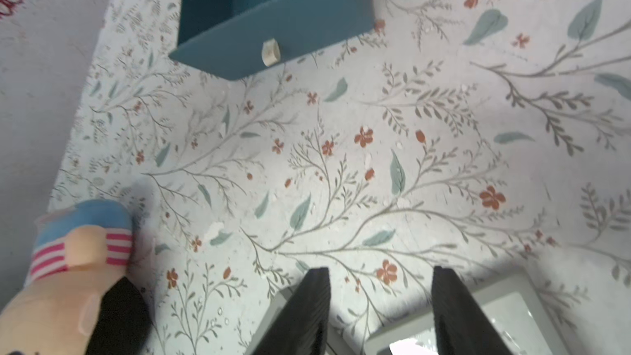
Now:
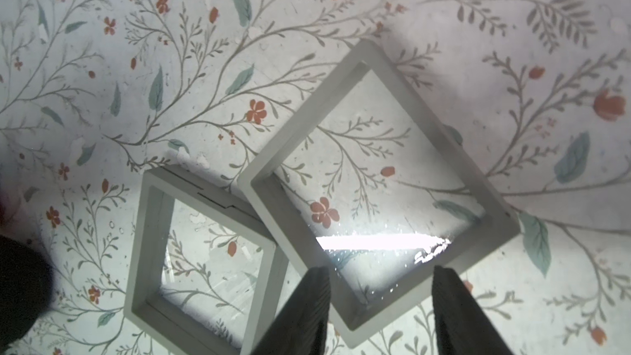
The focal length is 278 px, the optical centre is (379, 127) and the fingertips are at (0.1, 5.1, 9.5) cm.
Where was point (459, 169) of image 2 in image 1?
out of view
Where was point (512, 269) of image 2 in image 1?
out of view
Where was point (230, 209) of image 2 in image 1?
out of view
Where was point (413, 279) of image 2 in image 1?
out of view
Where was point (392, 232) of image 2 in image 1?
out of view
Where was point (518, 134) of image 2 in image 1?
out of view
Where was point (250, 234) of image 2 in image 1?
out of view
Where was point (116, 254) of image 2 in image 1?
[213, 341]
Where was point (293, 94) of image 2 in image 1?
[427, 272]
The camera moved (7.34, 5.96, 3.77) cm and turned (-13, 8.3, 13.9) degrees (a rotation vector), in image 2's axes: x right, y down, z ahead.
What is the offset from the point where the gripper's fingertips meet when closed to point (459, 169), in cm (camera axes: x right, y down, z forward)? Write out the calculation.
Match in image 1: out of view, so can't triangulate
Depth ≈ 13.2 cm
Right of the camera = (x - centre x) * depth / focal length = (459 - 379) * 13.2 / 278 = 3.8 cm
Down from the camera = (y - centre y) * depth / focal length = (169 - 127) * 13.2 / 278 = 2.0 cm
From the fingertips = (right, down, depth) - fingertips = (3.8, 2.0, 13.2) - (0.1, 5.1, 9.5) = (3.7, -3.1, 3.7) cm
Between the fingers? no
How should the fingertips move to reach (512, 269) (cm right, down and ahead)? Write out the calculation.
Match in image 1: out of view, so can't triangulate
Depth ≈ 14.1 cm
Right of the camera ≈ 6.8 cm
Down from the camera ≈ 6.7 cm
From the fingertips = (right, down, depth) - fingertips = (6.8, 6.7, 14.1) - (0.1, 5.1, 9.5) = (6.7, 1.6, 4.6) cm
Between the fingers? no
